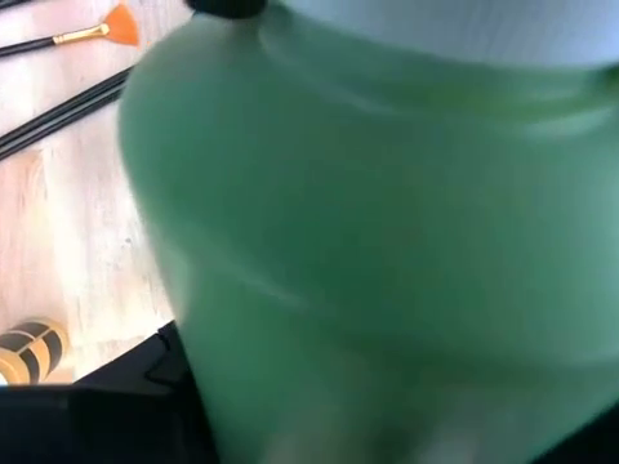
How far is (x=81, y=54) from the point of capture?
25.2cm

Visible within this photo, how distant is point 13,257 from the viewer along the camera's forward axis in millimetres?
244

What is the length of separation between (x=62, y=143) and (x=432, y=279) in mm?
271

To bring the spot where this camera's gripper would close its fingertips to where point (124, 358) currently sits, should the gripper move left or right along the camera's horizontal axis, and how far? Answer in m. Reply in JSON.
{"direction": "left", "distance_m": 0.036}

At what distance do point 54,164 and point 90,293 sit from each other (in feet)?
0.268

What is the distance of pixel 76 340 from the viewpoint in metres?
0.254

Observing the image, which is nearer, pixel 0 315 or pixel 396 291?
pixel 396 291

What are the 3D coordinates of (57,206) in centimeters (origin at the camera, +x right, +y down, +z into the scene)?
(-15.4, -1.5, 25.0)

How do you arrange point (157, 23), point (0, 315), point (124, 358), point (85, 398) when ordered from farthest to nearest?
point (157, 23)
point (0, 315)
point (124, 358)
point (85, 398)

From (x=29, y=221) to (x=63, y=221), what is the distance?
0.76 inches

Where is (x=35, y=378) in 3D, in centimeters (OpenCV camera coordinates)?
(-13.5, 7.2, 20.2)

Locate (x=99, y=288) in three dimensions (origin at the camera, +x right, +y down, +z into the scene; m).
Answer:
(-0.131, 0.035, 0.257)

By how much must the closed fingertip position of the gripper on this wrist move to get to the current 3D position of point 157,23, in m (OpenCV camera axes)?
(-0.105, -0.152, 0.155)

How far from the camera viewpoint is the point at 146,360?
0.208ft

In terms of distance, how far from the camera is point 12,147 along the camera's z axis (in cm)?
24.1

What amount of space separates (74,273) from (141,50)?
146 mm

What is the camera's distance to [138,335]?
264 mm

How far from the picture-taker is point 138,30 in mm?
261

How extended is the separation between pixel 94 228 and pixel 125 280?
0.037 m

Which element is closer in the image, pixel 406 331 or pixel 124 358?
pixel 406 331

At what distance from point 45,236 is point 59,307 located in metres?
0.044

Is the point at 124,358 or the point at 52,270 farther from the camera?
the point at 52,270

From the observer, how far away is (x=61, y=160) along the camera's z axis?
25.0 cm

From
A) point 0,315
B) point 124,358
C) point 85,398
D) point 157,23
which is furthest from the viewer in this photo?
point 157,23

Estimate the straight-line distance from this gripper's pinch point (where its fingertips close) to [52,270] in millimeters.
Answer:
216

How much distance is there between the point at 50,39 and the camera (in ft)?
0.807

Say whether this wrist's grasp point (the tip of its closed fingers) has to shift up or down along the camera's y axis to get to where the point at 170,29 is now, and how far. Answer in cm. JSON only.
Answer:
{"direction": "up", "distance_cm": 14.9}
